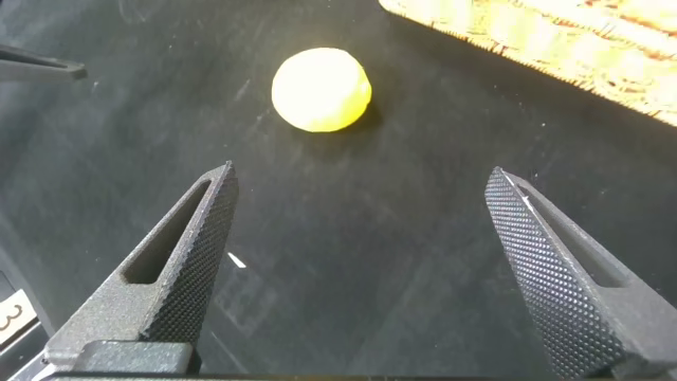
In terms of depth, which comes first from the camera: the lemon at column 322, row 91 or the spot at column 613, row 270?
the spot at column 613, row 270
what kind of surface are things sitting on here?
it's a dark, flat surface with some scuffs and small specks on it.
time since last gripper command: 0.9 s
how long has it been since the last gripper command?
0.9 seconds
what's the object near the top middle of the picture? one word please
lemon
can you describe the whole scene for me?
two dark gripper fingers with textured inner faces reach in from the bottom corners over a dark, scuffed surface. a bright yellow lemon sits beyond them, and a tan, woven-looking item is partly visible at the top right. there's also part of a dark pointed thing at the left edge and a white label with a 3 on it in the lower left.
